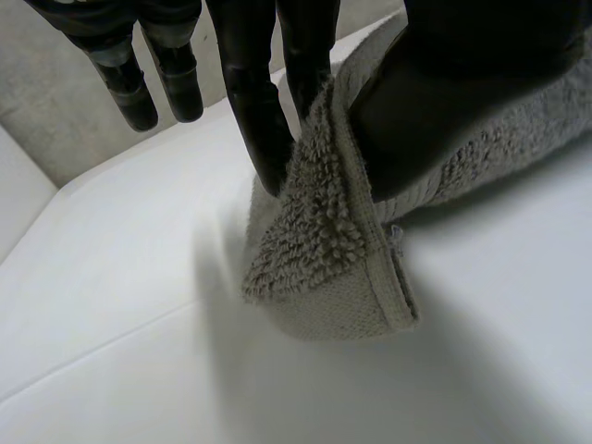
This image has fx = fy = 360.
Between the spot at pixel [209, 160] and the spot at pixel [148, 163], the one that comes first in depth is the spot at pixel [209, 160].
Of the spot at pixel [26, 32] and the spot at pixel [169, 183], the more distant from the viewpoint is the spot at pixel [26, 32].
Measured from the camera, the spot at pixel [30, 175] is 0.589 meters away.
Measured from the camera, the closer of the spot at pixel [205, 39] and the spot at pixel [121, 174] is the spot at pixel [121, 174].
